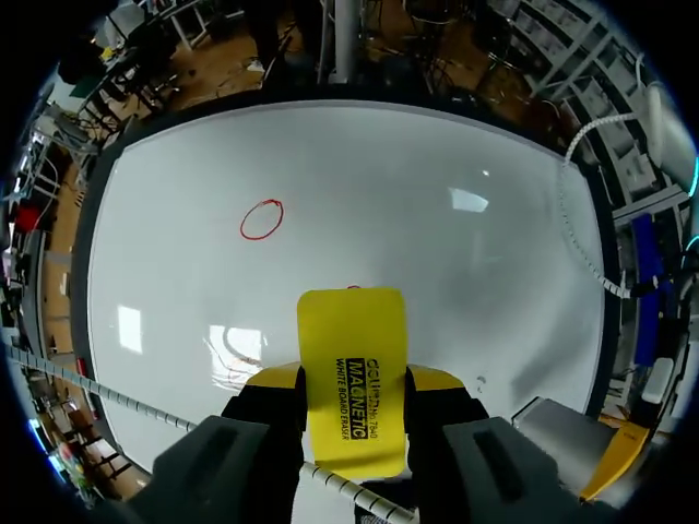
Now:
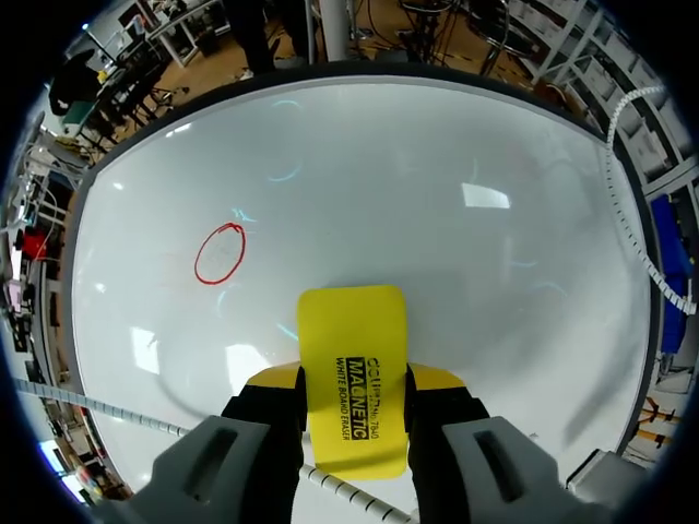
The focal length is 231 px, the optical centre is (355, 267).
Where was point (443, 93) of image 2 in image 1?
[450, 121]
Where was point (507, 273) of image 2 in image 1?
[478, 252]
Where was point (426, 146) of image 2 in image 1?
[431, 163]
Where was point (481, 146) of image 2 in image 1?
[470, 165]
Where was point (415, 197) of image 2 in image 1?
[421, 196]
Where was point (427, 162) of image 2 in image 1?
[431, 174]
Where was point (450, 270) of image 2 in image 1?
[439, 245]
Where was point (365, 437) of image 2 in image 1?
moved
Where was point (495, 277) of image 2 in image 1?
[469, 254]
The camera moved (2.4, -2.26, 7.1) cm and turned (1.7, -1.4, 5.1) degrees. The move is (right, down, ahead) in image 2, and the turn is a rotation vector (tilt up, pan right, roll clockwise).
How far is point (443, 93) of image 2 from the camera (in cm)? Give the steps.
Match in image 1: (450, 121)
Lens distortion: too large to triangulate
Depth by eye ~ 14.9 cm
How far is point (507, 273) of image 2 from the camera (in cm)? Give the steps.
Match in image 1: (478, 252)
Lens distortion: too large to triangulate
Depth by eye ~ 12.5 cm
